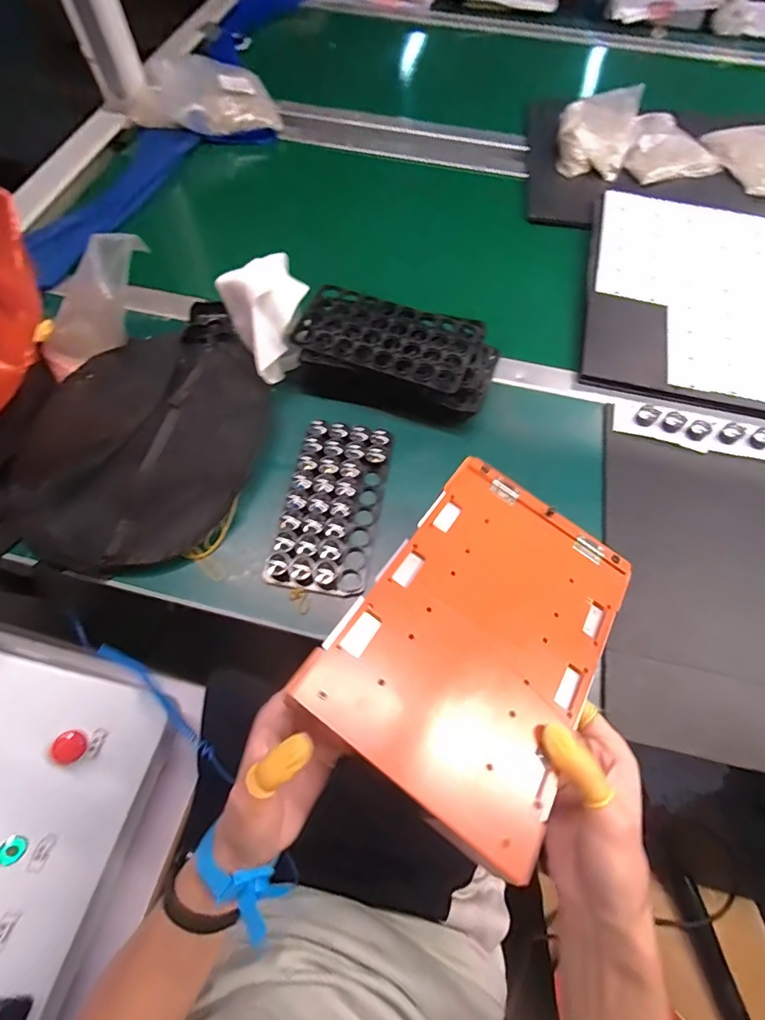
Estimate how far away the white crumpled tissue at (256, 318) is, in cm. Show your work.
Opposite edges: (230, 270), (282, 380)
True span: about 13.7 cm
Span in the image = sqrt((282 - 230)^2 + (380 - 270)^2) = 122 px
Focal length: about 450 px
Distance = focal length * true span / span in the image = 450 * 13.7 / 122 = 50.5 cm
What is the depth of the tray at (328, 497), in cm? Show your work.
Opposite edges: (346, 424), (311, 592)
True span: about 18.0 cm
Span in the image = sqrt((346 - 311)^2 + (592 - 424)^2) = 172 px
Distance = focal length * true span / span in the image = 450 * 18.0 / 172 = 47.1 cm
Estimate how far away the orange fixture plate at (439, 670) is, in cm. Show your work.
Opposite edges: (600, 540), (402, 791)
True span: about 22.7 cm
Span in the image = sqrt((600 - 402)^2 + (791 - 540)^2) = 320 px
Distance = focal length * true span / span in the image = 450 * 22.7 / 320 = 31.9 cm
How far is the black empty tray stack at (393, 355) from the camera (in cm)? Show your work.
Opposite edges: (289, 335), (490, 383)
True span: about 23.9 cm
Span in the image = sqrt((490 - 289)^2 + (383 - 335)^2) = 207 px
Distance = focal length * true span / span in the image = 450 * 23.9 / 207 = 52.0 cm
